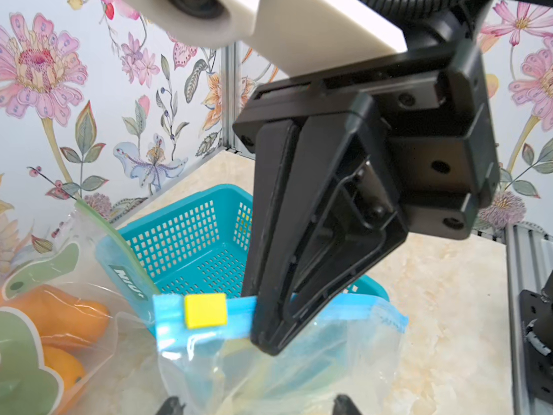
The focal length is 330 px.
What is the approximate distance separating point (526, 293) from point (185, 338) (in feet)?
2.267

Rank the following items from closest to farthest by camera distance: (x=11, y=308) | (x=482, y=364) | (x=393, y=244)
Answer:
(x=393, y=244), (x=11, y=308), (x=482, y=364)

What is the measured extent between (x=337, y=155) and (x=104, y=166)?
0.626 metres

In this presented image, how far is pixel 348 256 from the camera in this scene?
0.451 ft

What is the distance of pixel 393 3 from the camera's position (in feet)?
0.400

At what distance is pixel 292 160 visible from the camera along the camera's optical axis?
0.128 meters

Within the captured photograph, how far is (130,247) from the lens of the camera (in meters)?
0.496

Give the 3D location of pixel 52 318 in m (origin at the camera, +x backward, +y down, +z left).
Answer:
(-0.347, 0.113, 0.245)

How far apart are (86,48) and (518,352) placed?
80.9cm

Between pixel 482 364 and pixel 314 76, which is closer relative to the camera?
pixel 314 76

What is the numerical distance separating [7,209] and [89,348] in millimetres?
270

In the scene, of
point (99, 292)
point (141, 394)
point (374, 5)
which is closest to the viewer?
point (374, 5)

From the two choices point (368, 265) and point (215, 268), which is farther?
point (215, 268)

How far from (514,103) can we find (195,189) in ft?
2.210

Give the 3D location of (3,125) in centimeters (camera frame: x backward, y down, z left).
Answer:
(-45.4, -10.6, 38.2)

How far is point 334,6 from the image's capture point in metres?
0.102

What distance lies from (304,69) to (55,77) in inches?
20.65

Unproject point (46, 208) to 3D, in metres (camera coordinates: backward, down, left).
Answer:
(-0.540, 0.002, 0.386)

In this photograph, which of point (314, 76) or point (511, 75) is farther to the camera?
point (511, 75)

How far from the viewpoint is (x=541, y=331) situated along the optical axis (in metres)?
0.503

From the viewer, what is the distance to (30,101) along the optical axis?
479 millimetres

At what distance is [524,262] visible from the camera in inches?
26.96

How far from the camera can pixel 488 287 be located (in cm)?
61.6
